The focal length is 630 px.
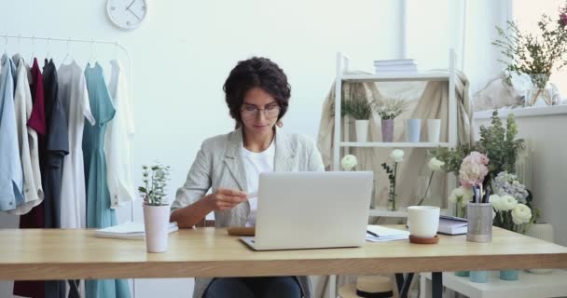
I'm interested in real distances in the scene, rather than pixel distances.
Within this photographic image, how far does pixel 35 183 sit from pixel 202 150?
1098 mm

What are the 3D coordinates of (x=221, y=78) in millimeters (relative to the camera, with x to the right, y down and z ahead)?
(-390, -443, 3994)

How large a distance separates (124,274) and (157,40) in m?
2.61

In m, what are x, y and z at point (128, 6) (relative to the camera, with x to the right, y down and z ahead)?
(-0.94, -0.86, 3.86)

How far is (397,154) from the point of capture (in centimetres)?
338

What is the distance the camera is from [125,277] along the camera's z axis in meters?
1.53

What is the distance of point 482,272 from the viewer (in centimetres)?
243

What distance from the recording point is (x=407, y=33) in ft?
13.5

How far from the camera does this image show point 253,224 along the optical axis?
224 cm

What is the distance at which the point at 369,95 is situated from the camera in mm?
3754

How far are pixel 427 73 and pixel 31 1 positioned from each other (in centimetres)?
235

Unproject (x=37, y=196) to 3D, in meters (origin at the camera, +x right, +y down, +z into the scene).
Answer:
(-1.17, 0.23, 3.03)

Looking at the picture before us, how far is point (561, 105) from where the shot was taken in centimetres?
268

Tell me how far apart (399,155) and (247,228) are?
1596mm

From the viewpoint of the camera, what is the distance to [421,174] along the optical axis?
3.77 m

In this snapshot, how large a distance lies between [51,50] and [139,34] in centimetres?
52

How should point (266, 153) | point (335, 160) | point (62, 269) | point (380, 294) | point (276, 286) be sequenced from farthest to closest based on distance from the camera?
point (335, 160), point (380, 294), point (266, 153), point (276, 286), point (62, 269)

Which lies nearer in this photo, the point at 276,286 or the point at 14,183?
the point at 276,286

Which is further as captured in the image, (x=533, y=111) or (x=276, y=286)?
(x=533, y=111)

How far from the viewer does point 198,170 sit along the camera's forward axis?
7.84ft

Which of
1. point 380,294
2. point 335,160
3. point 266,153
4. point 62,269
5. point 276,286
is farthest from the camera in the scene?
point 335,160

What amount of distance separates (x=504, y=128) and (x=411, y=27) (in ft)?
3.81

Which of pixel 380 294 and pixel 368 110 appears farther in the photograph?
pixel 368 110
